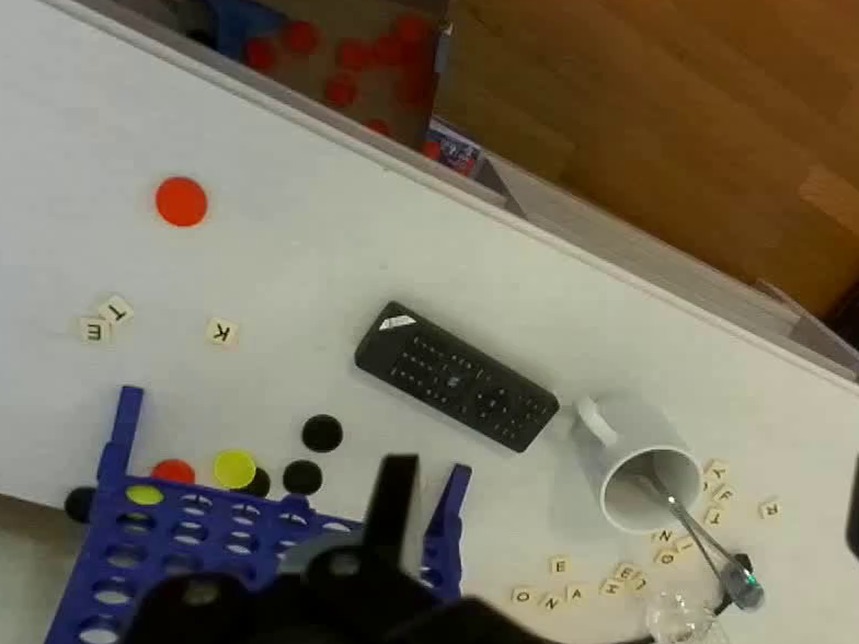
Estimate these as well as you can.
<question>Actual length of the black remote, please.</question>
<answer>about 160 millimetres</answer>
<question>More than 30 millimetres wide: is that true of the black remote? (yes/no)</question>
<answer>yes</answer>
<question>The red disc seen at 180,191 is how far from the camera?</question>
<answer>about 535 millimetres</answer>
